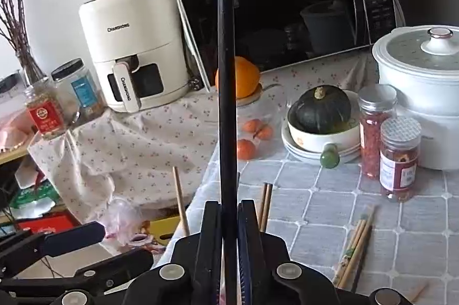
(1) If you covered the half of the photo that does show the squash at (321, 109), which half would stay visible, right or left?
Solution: Left.
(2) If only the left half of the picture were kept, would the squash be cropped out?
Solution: Yes.
